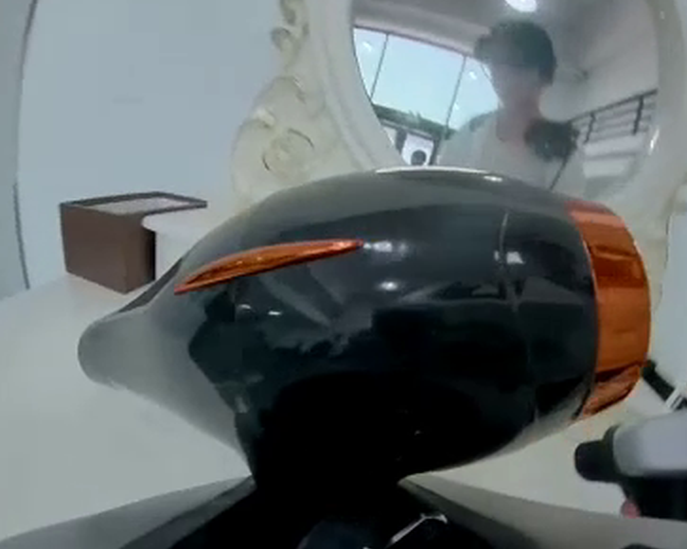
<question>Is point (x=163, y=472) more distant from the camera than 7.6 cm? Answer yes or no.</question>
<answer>Yes</answer>
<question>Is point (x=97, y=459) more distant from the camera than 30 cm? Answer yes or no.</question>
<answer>No</answer>
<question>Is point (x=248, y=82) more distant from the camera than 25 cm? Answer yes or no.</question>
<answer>Yes</answer>
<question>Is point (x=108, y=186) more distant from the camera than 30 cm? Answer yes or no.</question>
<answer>Yes</answer>
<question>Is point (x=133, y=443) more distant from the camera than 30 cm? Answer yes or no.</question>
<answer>No</answer>
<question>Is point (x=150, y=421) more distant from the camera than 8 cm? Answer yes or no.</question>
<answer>Yes</answer>
